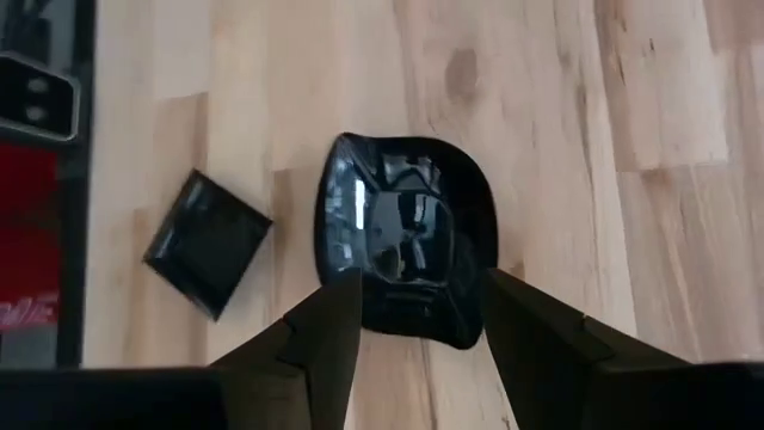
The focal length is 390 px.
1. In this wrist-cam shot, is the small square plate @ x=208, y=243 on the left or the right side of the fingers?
Looks like left.
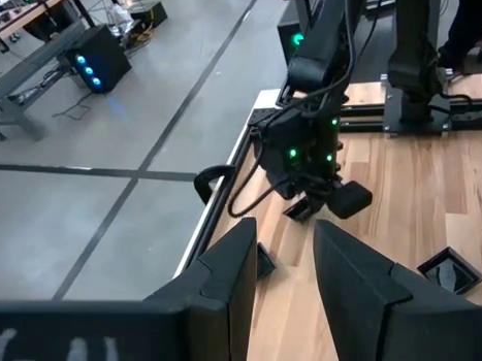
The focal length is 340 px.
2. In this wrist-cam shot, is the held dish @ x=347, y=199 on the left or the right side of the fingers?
Looks like right.
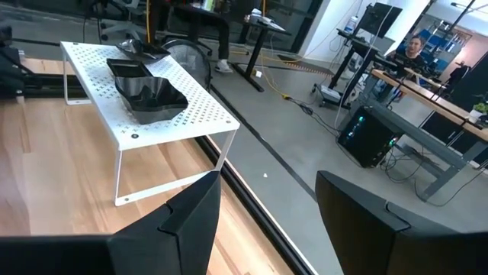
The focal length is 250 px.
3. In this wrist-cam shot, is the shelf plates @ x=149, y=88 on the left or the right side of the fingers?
Looks like left.
